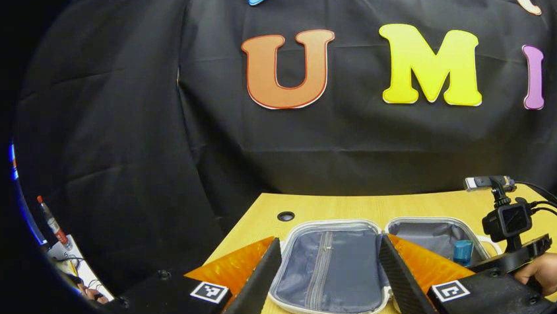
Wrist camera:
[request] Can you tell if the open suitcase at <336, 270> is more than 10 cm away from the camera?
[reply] yes
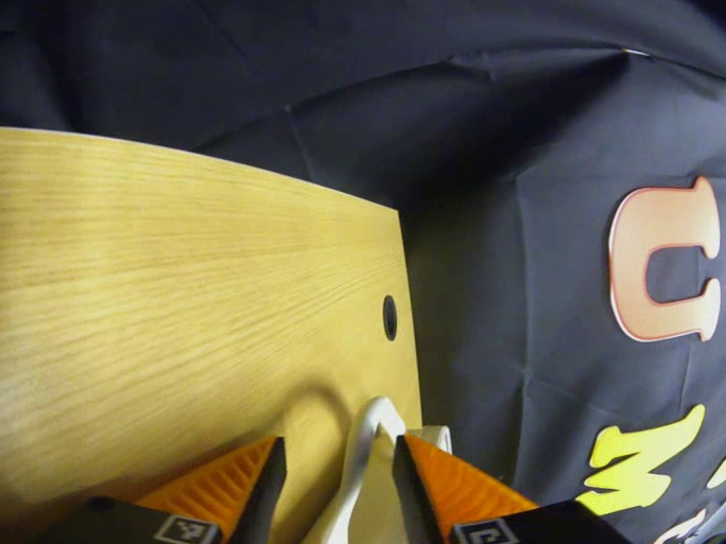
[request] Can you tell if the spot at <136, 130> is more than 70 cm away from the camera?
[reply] no
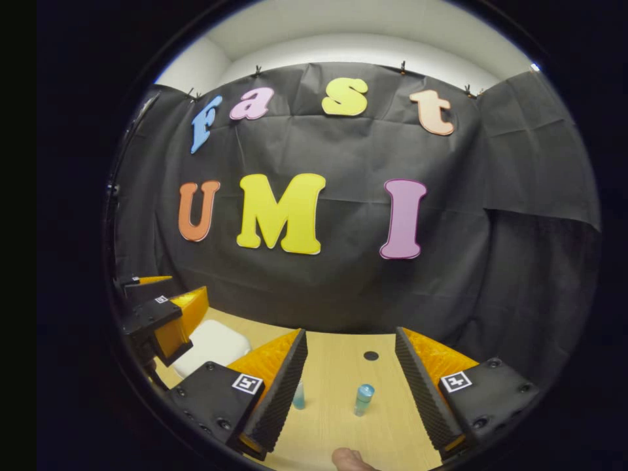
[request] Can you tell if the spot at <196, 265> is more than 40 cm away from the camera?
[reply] yes
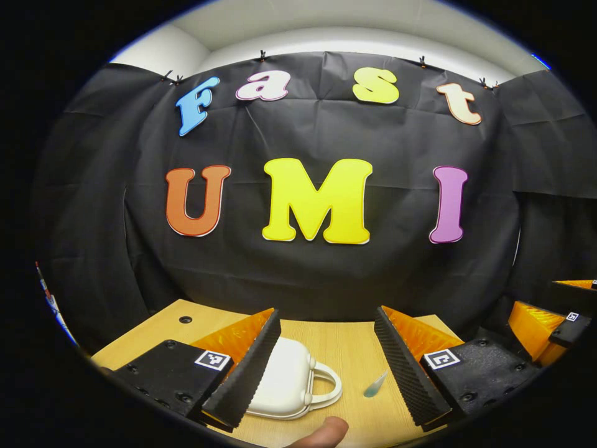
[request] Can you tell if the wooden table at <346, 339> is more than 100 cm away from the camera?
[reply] no
